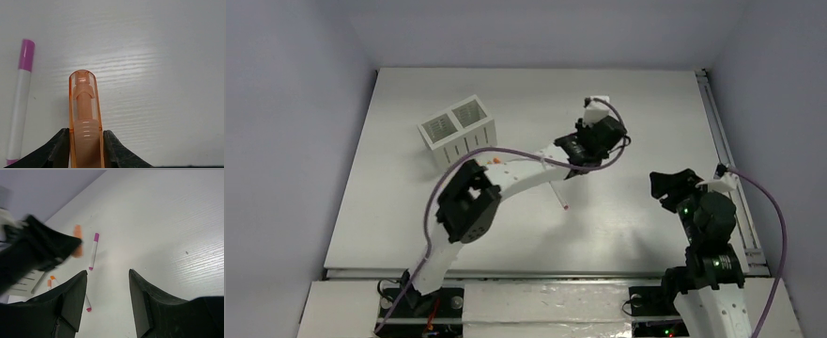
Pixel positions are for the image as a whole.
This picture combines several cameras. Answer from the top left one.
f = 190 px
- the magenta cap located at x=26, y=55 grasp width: 1.1 centimetres.
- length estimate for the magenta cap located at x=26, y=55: 3.0 centimetres.
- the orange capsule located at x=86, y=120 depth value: 13.7 centimetres.
